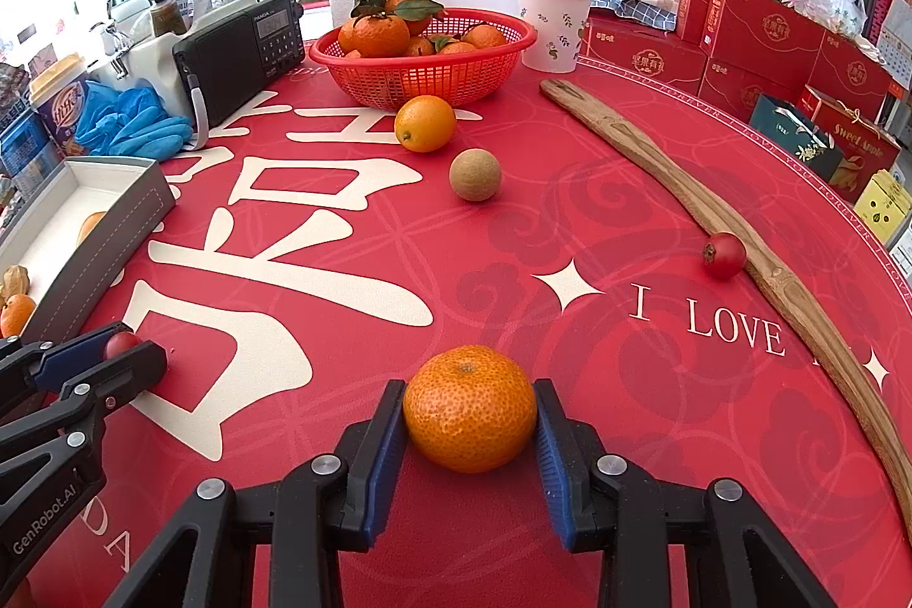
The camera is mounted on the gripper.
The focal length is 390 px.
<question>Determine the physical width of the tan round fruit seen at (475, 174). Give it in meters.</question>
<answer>It's about 0.024 m across.</answer>
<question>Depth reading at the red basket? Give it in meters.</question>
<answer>I'd say 0.219 m.</answer>
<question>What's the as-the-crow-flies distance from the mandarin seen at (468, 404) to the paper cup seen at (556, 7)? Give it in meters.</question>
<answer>Around 0.311 m.</answer>
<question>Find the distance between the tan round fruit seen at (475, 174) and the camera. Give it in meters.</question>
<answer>Somewhere near 0.173 m.</answer>
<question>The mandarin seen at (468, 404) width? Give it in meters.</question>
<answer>About 0.034 m, judging by the image.</answer>
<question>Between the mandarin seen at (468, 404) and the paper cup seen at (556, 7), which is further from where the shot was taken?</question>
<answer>the paper cup</answer>
